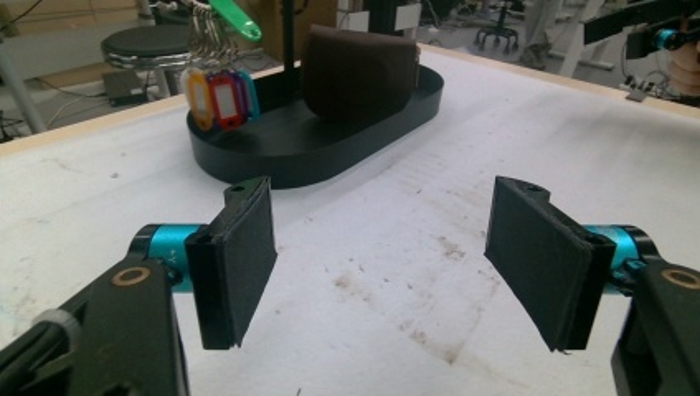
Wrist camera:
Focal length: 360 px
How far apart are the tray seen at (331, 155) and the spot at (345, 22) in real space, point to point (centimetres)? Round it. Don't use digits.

Two hundred nine centimetres.

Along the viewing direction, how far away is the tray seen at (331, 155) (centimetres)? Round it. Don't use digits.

Twenty-eight centimetres.

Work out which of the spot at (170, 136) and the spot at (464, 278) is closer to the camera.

The spot at (464, 278).

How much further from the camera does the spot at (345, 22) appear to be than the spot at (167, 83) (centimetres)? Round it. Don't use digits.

One hundred centimetres.

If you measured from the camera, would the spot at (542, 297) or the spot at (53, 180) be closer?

The spot at (542, 297).

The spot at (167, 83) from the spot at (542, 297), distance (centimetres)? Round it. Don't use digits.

One hundred twenty-five centimetres.

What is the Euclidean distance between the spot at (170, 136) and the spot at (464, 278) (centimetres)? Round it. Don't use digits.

Twenty-nine centimetres.

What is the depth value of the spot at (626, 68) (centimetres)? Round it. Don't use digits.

Two hundred fifty-nine centimetres.

